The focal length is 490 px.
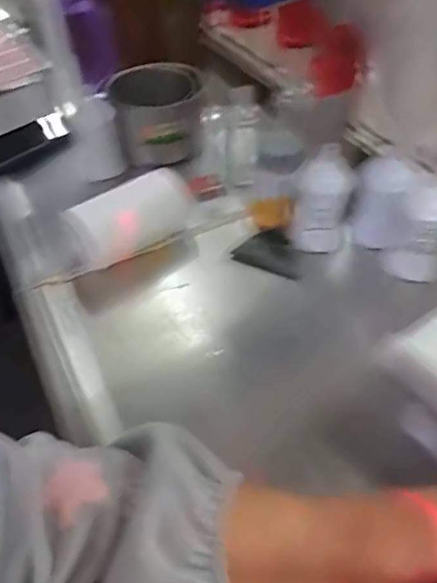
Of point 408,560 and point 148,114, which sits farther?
point 148,114

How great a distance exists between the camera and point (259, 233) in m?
0.59

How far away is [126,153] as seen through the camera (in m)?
0.67

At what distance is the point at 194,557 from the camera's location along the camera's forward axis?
23.8cm

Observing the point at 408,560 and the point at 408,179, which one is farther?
the point at 408,179

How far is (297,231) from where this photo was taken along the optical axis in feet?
1.89

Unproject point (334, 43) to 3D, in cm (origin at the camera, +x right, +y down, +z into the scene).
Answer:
(11.5, -24.6, 48.3)

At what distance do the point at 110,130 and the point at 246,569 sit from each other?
56.2 centimetres

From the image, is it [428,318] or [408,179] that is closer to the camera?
[428,318]

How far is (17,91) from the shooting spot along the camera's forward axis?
36.13 inches

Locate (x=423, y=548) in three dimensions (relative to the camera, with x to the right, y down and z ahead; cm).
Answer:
(9.5, 11.9, 22.9)

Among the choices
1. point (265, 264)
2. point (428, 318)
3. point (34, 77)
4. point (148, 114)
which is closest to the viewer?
point (428, 318)

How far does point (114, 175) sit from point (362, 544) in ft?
1.93

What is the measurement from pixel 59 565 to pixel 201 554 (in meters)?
0.07

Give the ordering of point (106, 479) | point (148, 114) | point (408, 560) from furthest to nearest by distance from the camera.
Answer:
1. point (148, 114)
2. point (106, 479)
3. point (408, 560)

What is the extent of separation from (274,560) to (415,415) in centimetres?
21.2

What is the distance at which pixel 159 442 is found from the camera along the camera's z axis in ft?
0.86

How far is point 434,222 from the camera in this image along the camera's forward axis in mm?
490

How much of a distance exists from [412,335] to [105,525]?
272mm

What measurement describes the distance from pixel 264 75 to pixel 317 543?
0.76m

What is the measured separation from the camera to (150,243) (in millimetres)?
580

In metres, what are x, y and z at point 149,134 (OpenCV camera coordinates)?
(-0.093, -0.212, 0.656)

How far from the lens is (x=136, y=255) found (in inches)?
22.67
